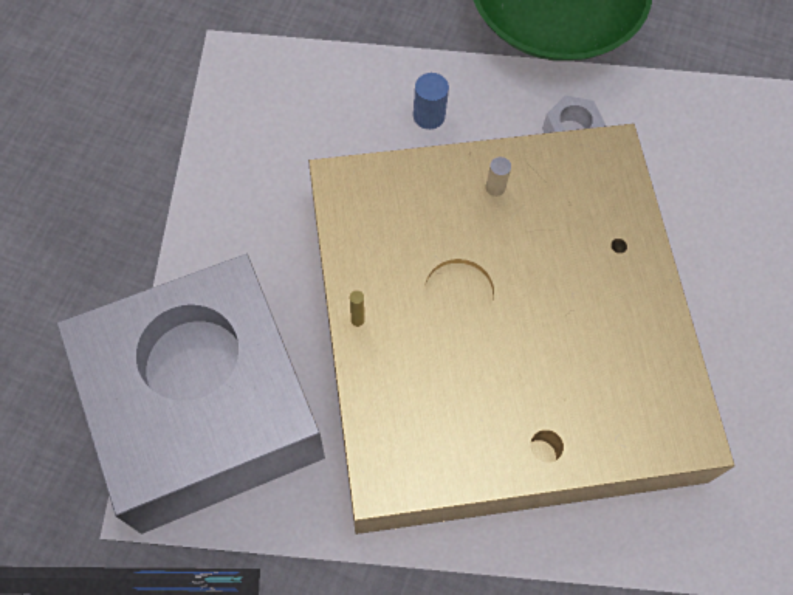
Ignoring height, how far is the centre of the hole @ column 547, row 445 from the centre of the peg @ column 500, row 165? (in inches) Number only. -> 5
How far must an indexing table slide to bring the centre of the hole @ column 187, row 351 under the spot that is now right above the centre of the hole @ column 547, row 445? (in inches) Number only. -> 6
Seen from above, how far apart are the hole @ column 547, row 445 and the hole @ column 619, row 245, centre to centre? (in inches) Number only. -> 4
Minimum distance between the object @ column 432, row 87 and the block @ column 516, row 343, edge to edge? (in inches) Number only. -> 1
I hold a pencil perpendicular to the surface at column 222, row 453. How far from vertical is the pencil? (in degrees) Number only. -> 0
